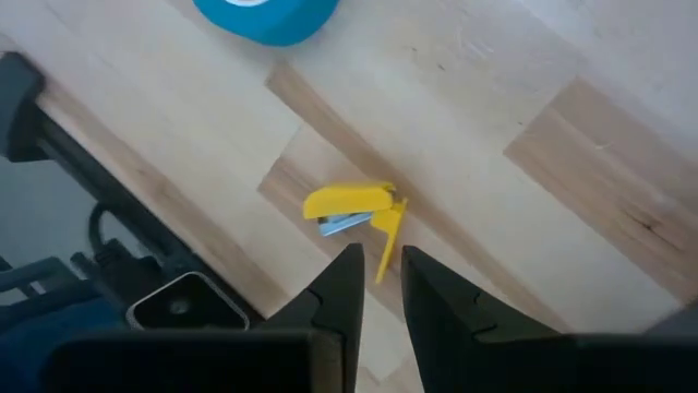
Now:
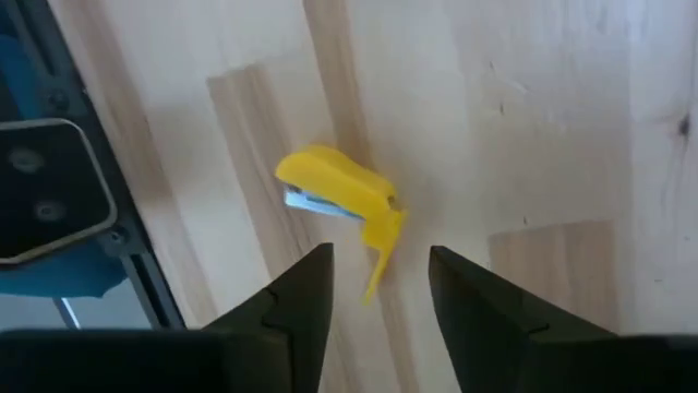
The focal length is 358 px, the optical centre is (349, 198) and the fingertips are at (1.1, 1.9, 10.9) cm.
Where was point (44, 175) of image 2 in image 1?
[194, 310]
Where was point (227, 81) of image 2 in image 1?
[268, 181]
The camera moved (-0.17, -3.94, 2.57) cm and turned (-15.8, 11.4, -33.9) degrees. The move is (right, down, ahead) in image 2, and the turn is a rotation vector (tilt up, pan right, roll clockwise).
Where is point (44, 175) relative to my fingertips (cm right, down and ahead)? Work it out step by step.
In image 1: (194, 310)
Lens distortion: small
Corrected for the turn = (194, 310) rotated by (15.8, -11.4, 33.9) degrees = (94, 83)
Disparity in y = 83 - 175 = -92 px
Pixels from centre = 83 - 198 = -115 px
Depth = (focal length * move down - pixels from centre * move ahead) / disparity = (358 * (-3.94) - (-115) * 2.57) / (-92) = (-1410.52 - (-295.55)) / (-92) = -1114.97 / (-92) = 12.1 cm
Right of the camera ≈ -10.5 cm
Down from the camera ≈ -0.8 cm
From the fingertips = (right, down, depth) - fingertips = (-10.5, -0.8, 12.1) - (1.1, 1.9, 10.9) = (-11.6, -2.7, 1.2) cm
Would closing now pinch that exact spot? no
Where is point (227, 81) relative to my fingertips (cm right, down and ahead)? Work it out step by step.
In image 1: (268, 181)
Lens distortion: small
Corrected for the turn = (268, 181) rotated by (15.8, -11.4, 33.9) degrees = (242, 7)
Disparity in y = 7 - 81 = -74 px
Pixels from centre = 7 - 198 = -191 px
Depth = (focal length * move down - pixels from centre * move ahead) / disparity = (358 * (-3.94) - (-191) * 2.57) / (-74) = (-1410.52 - (-490.87)) / (-74) = -919.65 / (-74) = 12.4 cm
Right of the camera = (x - centre x) * depth / focal length = (227 - 349) * 12.4 / 358 = -4.2 cm
Down from the camera = (y - centre y) * depth / focal length = (81 - 198) * 12.4 / 358 = -4.1 cm
From the fingertips = (right, down, depth) - fingertips = (-4.2, -4.1, 12.4) - (1.1, 1.9, 10.9) = (-5.3, -6.0, 1.5) cm
Would closing now pinch that exact spot? no
